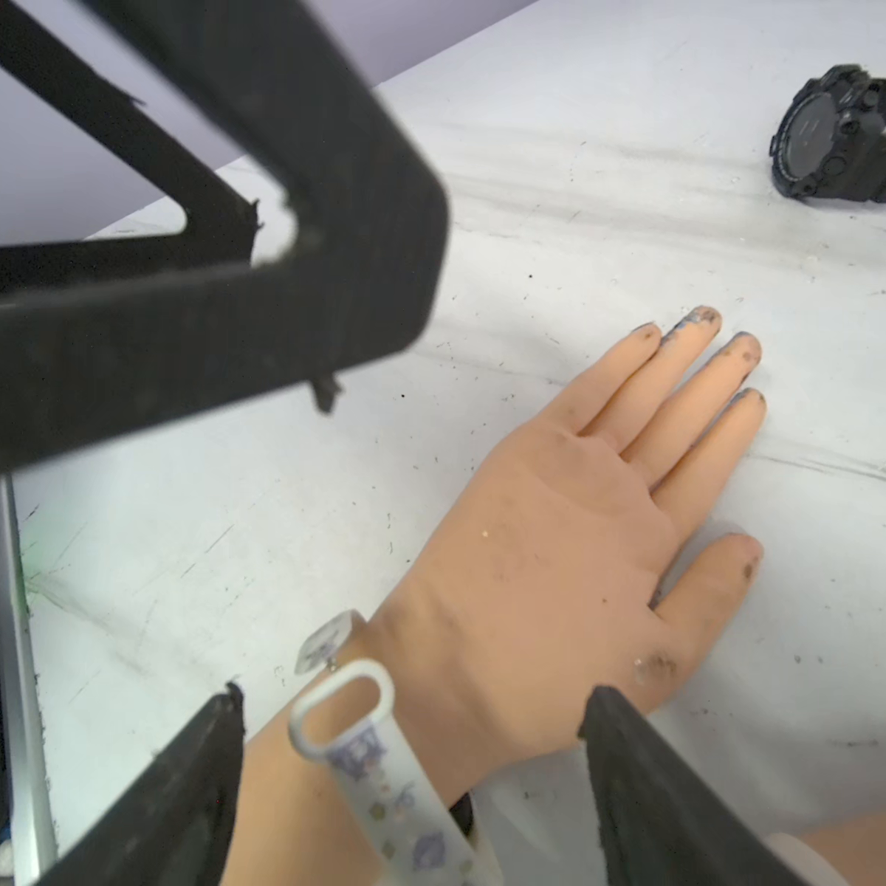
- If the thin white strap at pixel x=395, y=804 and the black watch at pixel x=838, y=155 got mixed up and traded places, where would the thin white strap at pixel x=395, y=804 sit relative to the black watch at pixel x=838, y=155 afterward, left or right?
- right
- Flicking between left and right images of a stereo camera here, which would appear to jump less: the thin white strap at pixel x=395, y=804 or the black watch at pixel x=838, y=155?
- the black watch
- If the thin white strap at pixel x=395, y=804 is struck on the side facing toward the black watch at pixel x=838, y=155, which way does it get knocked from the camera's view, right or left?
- left
